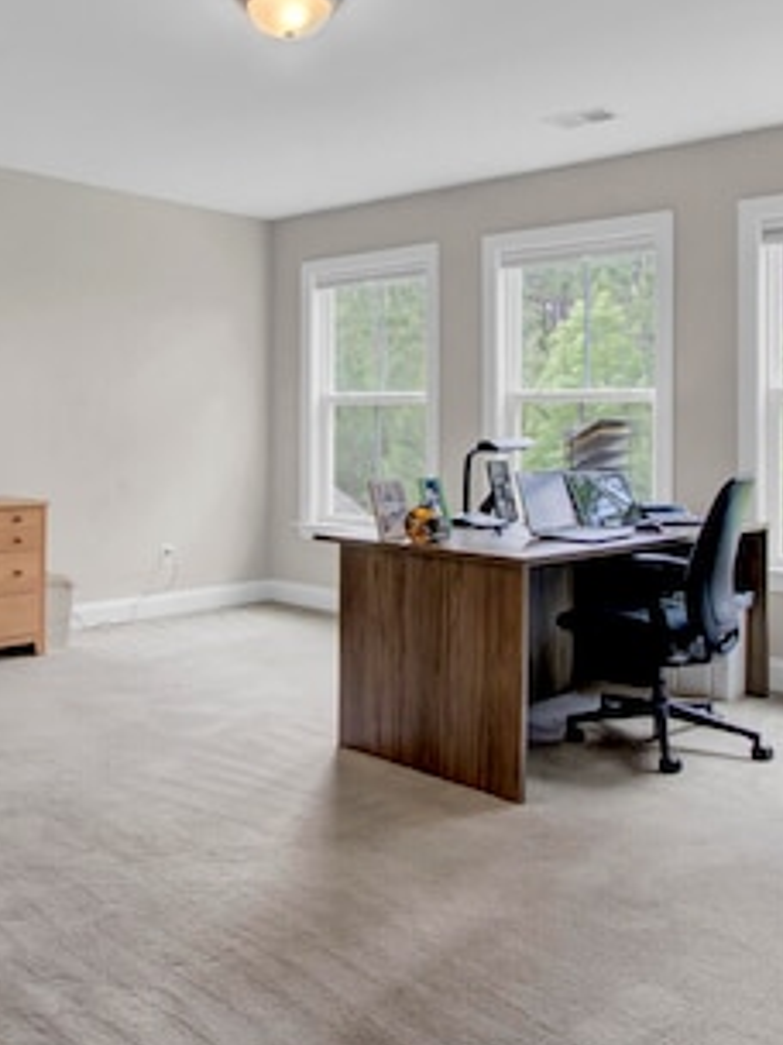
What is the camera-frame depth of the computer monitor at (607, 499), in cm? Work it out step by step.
Edges: (572, 502), (638, 503)
True size across the view ≈ 25.6 cm
Apparent size = √((638 − 572)² + (503 − 502)²) = 66 px
Focal length ≈ 1070 px
Depth = focal length × true size ÷ apparent size = 1070 × 25.6 ÷ 66 = 415.0 cm
